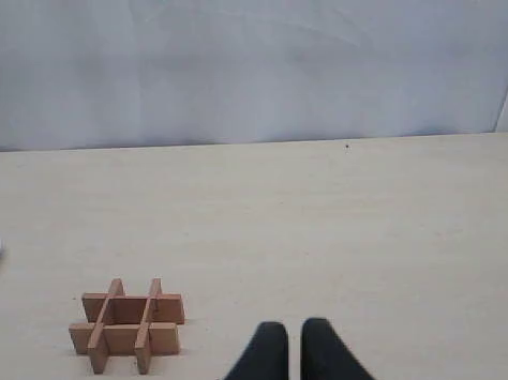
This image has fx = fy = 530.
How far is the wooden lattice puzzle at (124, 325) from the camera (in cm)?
37.5
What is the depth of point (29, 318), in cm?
41.8
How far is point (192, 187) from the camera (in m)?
0.597
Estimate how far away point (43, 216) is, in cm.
54.9
